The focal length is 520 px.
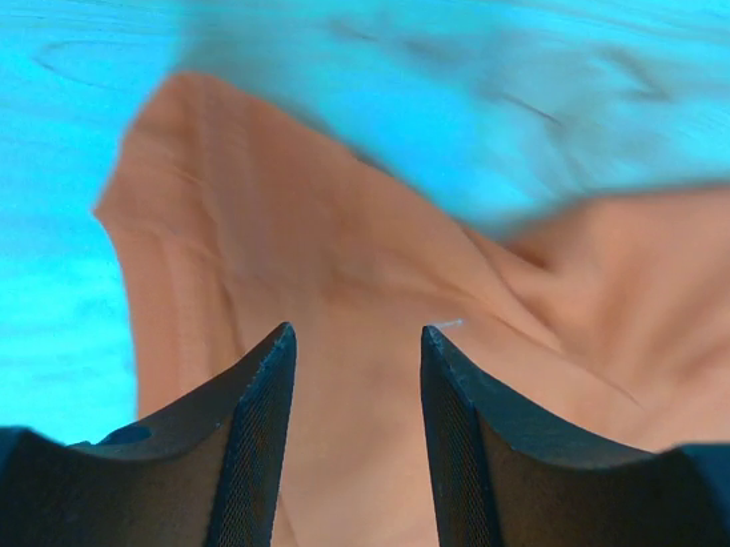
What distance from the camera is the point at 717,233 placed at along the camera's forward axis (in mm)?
229

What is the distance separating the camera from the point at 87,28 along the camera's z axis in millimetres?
143

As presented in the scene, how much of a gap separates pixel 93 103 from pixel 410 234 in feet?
0.370

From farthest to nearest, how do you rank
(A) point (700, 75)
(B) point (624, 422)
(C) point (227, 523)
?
(B) point (624, 422) > (A) point (700, 75) > (C) point (227, 523)

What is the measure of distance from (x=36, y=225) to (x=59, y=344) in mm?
45

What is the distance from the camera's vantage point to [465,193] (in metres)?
0.192

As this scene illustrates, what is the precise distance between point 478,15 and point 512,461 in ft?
0.492

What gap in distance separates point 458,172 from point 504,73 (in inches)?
1.43

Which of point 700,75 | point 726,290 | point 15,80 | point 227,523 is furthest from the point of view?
point 726,290

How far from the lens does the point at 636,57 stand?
0.184 meters

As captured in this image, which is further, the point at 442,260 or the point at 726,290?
the point at 726,290

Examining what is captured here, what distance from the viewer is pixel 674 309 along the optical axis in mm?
240

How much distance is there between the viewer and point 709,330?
25.0 cm

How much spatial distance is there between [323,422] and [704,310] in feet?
0.606

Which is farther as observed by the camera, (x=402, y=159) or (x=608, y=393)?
(x=608, y=393)

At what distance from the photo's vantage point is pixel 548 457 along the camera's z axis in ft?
0.200

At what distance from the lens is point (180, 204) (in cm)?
17.0

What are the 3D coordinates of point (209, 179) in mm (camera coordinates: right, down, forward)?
(-51, -31, 169)

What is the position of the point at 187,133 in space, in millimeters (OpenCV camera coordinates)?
(-56, -44, 161)

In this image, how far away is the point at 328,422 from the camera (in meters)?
0.224

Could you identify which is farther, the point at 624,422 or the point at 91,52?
the point at 624,422

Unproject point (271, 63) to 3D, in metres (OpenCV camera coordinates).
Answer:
(-0.029, -0.065, 0.158)

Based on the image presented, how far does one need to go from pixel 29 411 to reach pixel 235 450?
157mm
